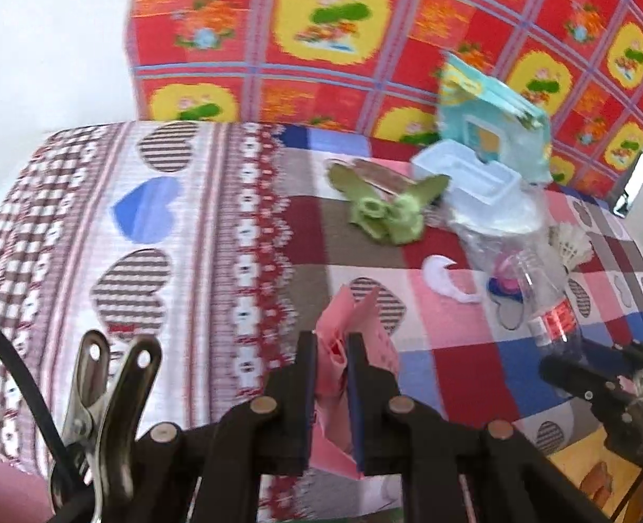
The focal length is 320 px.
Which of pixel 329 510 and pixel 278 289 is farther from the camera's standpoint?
pixel 278 289

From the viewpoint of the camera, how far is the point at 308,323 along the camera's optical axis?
0.250 metres

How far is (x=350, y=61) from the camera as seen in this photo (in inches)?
12.61

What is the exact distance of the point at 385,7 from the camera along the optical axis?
26.1 cm

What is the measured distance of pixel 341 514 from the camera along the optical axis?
17.3 cm

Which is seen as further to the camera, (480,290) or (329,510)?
(480,290)

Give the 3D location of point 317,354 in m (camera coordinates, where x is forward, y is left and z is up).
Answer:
(0.106, 0.002, -0.031)

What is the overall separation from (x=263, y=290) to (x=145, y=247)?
0.116m

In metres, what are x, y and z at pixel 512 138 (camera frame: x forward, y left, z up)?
(0.285, -0.204, 0.132)

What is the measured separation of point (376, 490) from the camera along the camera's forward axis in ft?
0.602

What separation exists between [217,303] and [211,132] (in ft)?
0.713

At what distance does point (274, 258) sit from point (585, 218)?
0.545 metres

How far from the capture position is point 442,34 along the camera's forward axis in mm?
285

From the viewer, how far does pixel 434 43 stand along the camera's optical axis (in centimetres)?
29.6

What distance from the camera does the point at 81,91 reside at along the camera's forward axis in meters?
0.292

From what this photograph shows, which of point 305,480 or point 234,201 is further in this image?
point 234,201

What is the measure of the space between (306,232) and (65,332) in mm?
236

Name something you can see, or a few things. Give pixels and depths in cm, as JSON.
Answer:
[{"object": "patchwork heart-pattern cloth", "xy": [181, 242], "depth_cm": 26.8}, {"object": "folded pink paper", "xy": [331, 354], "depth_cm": 11.7}, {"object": "white curved scrap", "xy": [445, 273], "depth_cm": 30.4}]
